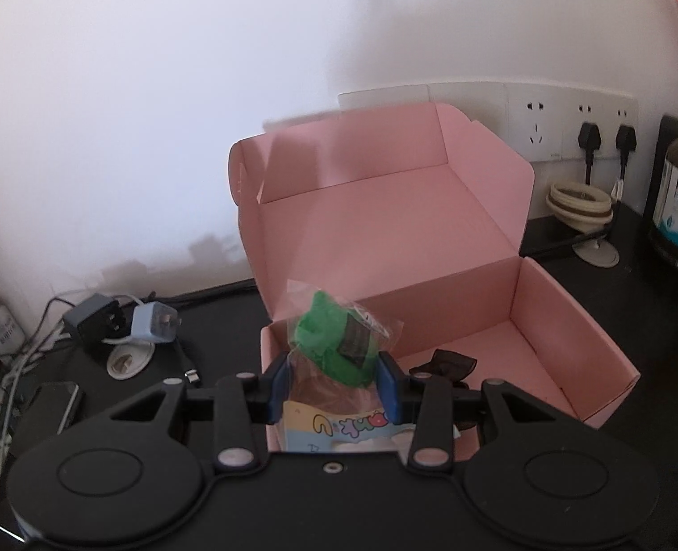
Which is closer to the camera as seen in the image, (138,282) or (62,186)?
(62,186)

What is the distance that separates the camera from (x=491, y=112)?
28.1 cm

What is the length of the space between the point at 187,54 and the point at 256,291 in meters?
0.238

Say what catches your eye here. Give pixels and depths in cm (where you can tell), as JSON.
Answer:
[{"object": "clear packet", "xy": [335, 347]}, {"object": "open pink box", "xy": [422, 240], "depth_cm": 21.2}]

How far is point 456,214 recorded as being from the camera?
0.224m

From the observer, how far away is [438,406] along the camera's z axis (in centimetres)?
8.1

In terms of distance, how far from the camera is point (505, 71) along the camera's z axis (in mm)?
263

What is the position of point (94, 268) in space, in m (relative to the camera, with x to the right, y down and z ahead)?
(-0.295, -0.010, 0.325)

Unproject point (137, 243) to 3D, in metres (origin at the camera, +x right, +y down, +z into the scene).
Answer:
(-0.222, -0.037, 0.319)

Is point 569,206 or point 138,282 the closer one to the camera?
point 569,206

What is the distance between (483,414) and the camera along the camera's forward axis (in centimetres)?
8.5

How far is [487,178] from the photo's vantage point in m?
0.214

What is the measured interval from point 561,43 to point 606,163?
0.173 metres

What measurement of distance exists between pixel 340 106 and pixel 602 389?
0.291m

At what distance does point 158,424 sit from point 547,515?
0.274 feet

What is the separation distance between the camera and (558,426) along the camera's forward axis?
6.1 cm

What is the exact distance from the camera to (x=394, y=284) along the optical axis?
0.194m

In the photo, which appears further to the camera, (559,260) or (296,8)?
(559,260)
